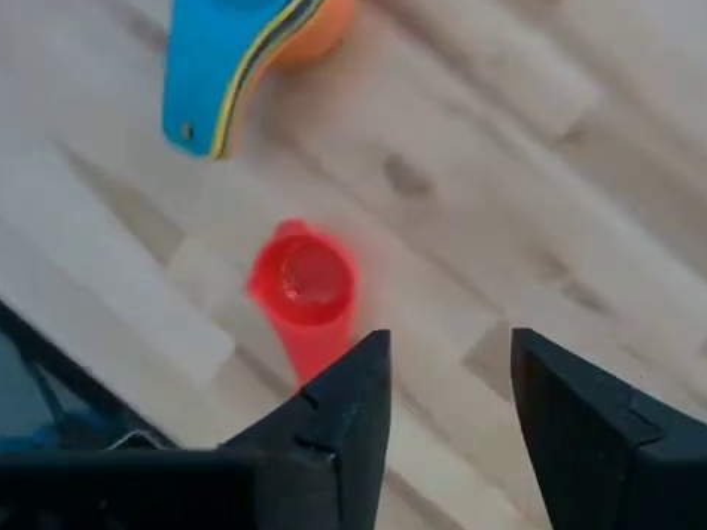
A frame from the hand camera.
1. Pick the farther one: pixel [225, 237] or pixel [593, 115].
pixel [225, 237]
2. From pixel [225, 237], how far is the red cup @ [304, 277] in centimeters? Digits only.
7
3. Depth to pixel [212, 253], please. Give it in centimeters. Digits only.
33
